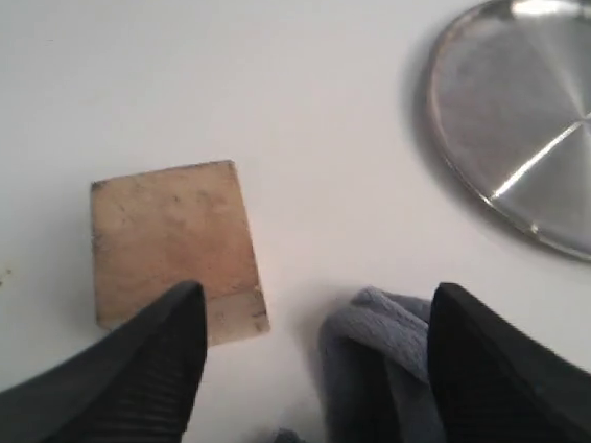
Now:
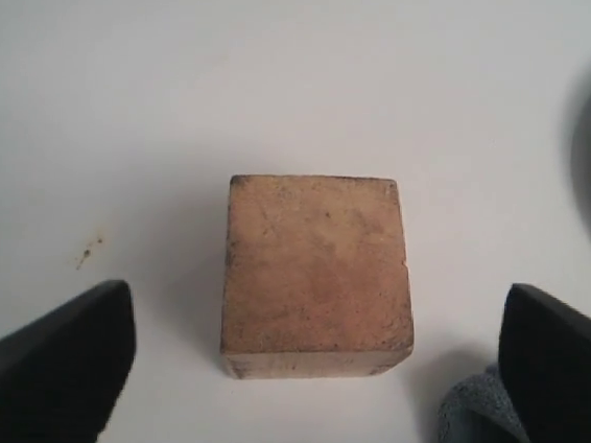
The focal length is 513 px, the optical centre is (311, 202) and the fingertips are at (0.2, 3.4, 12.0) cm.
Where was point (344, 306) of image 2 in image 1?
[197, 266]
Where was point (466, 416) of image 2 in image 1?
[337, 343]
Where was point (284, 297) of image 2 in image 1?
[145, 269]
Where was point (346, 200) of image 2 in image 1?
[191, 183]
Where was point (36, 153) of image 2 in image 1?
out of view
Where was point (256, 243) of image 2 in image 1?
[116, 233]
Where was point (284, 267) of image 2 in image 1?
[143, 247]
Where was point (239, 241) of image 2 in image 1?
[102, 234]
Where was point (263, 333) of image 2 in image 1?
[131, 301]
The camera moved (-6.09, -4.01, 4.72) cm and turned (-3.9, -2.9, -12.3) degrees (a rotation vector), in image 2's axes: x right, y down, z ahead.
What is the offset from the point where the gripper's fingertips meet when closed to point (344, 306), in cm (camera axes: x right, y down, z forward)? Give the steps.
In image 1: (197, 266)
Lens distortion: small
Corrected for the turn = (197, 266) rotated by (3.9, 2.9, 12.3) degrees = (217, 208)
Disparity in x = 217 - 344 = -127 px
Pixels from centre = 217 - 311 = -94 px
Depth = (focal length * move right - pixels from centre * move ahead) / disparity = (513 * (-6.09) - (-94) * 4.72) / (-127) = (-3124.17 - (-443.68)) / (-127) = -2680.49 / (-127) = 21.1 cm
Right of the camera = (x - centre x) * depth / focal length = (344 - 311) * 21.1 / 513 = 1.4 cm
Down from the camera = (y - centre y) * depth / focal length = (306 - 202) * 21.1 / 513 = 4.3 cm
From the fingertips = (right, down, depth) - fingertips = (1.4, 4.3, 21.1) - (0.2, 3.4, 12.0) = (1.2, 0.9, 9.1) cm
Between the fingers? no
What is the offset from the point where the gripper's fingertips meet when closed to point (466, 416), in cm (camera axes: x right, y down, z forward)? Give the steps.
In image 1: (337, 343)
Lens distortion: small
Corrected for the turn = (337, 343) rotated by (3.9, 2.9, 12.3) degrees = (336, 312)
Disparity in x = 336 - 466 = -130 px
Pixels from centre = 336 - 311 = 25 px
Depth = (focal length * move right - pixels from centre * move ahead) / disparity = (513 * (-6.09) - 25 * 4.72) / (-130) = (-3124.17 - 118) / (-130) = -3242.17 / (-130) = 24.9 cm
Right of the camera ≈ 7.4 cm
Down from the camera ≈ 10.3 cm
From the fingertips = (right, down, depth) - fingertips = (7.4, 10.3, 24.9) - (0.2, 3.4, 12.0) = (7.2, 6.9, 12.9) cm
Between the fingers? no
